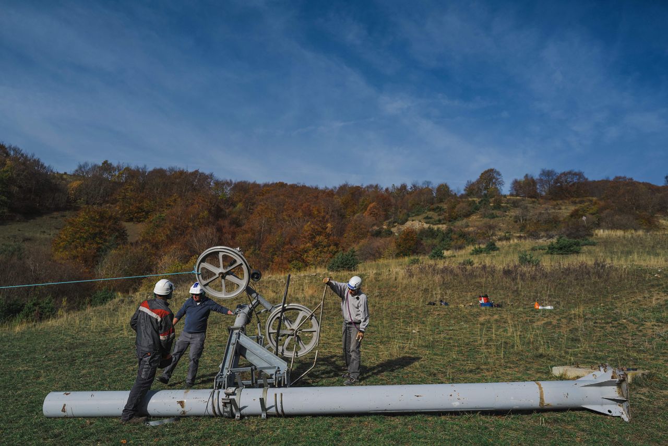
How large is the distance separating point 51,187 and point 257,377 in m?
87.7

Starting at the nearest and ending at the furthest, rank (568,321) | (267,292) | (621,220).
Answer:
1. (568,321)
2. (267,292)
3. (621,220)

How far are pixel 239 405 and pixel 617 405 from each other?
18.7ft

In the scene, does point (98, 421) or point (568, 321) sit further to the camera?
point (568, 321)

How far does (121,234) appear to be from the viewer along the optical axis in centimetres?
5944

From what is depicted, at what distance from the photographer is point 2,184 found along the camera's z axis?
69.0 m

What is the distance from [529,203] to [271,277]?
193 ft

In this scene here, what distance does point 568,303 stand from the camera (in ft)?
53.6

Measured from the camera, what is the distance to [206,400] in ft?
21.1

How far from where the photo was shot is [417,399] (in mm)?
6324

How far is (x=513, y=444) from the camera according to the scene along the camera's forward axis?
5.60 m

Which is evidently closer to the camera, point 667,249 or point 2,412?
point 2,412

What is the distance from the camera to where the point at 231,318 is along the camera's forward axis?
16531 millimetres

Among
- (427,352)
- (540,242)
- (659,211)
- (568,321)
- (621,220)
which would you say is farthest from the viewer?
(659,211)

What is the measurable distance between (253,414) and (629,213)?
53368mm

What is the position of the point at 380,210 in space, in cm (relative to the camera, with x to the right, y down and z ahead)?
(851, -236, 7825)

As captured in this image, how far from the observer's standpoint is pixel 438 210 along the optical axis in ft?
246

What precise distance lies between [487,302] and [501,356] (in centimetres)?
667

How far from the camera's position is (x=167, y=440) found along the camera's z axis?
576 centimetres

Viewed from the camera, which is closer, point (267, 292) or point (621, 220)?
point (267, 292)

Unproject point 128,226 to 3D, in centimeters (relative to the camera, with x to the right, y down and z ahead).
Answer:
(-3519, 58, 7256)

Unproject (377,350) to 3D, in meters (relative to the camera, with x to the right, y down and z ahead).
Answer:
(1.17, 3.40, 11.36)

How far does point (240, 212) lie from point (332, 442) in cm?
7184
